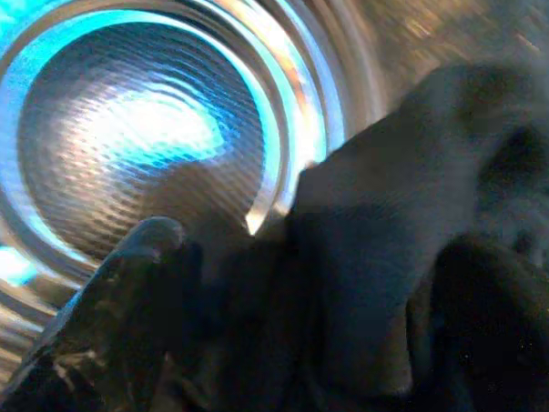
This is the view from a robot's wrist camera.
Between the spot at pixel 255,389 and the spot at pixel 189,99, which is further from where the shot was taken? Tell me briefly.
Farther: the spot at pixel 189,99
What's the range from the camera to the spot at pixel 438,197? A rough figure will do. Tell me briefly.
The camera is 78 mm from the spot at pixel 438,197.
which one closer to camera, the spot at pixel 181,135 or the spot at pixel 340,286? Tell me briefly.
The spot at pixel 340,286 sits closer.
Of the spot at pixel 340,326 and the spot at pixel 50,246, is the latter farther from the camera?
Yes
